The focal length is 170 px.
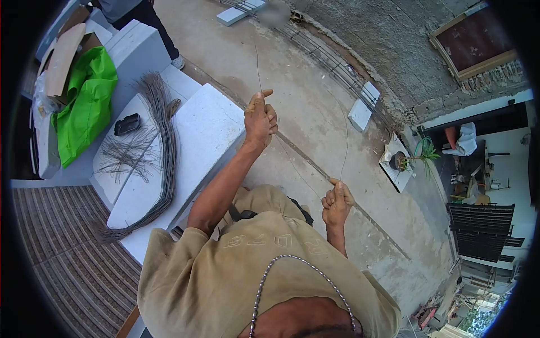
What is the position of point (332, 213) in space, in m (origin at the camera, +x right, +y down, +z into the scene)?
(0.127, 0.106, 0.373)

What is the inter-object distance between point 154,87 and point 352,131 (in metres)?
1.624

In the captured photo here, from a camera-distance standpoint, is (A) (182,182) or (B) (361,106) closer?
(A) (182,182)

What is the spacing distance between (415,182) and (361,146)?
3.299ft

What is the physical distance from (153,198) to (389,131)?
7.060 feet

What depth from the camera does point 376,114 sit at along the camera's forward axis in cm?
164.0

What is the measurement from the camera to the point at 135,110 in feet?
1.273

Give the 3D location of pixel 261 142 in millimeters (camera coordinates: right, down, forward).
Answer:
(-31, -51, 352)

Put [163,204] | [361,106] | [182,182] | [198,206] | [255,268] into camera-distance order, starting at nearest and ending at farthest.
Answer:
[255,268]
[198,206]
[163,204]
[182,182]
[361,106]

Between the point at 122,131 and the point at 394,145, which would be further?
the point at 394,145

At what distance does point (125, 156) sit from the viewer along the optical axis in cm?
37.2

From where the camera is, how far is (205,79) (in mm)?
1289

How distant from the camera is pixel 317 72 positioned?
1517mm

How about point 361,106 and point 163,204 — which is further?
point 361,106

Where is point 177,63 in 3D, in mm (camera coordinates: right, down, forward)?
(-871, -912, 1131)

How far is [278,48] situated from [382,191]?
73.04 inches

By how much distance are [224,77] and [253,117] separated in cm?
128.1

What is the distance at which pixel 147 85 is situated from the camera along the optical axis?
1.303ft

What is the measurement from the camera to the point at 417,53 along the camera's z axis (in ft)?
2.899

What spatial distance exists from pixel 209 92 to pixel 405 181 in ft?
7.079

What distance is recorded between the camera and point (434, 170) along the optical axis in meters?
1.677

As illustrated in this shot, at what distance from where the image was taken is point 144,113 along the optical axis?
15.61 inches

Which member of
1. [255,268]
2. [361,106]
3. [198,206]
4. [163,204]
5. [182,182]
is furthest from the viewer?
[361,106]
